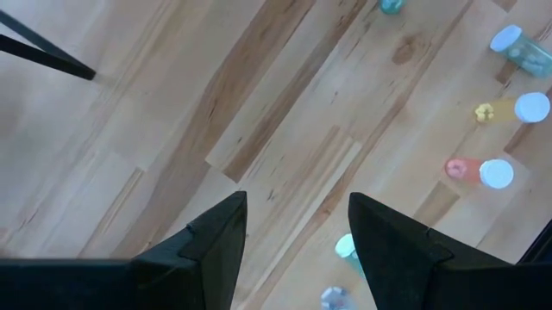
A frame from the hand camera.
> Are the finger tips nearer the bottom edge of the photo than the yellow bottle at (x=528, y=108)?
Yes.
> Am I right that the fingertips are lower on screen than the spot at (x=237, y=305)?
No.
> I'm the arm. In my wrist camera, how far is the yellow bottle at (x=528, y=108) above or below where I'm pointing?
Looks like 1.3 centimeters up.
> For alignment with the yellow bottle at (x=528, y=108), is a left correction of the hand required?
No
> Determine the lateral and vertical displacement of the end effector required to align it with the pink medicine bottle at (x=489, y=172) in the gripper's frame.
To line the gripper up with the pink medicine bottle at (x=489, y=172) in its own frame, it should move 18.0 centimeters to the right and 4.3 centimeters down.
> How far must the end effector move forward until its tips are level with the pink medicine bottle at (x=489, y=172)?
The pink medicine bottle at (x=489, y=172) is 13.4 centimeters ahead.
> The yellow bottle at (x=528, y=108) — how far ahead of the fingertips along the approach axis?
15.1 centimeters or so.
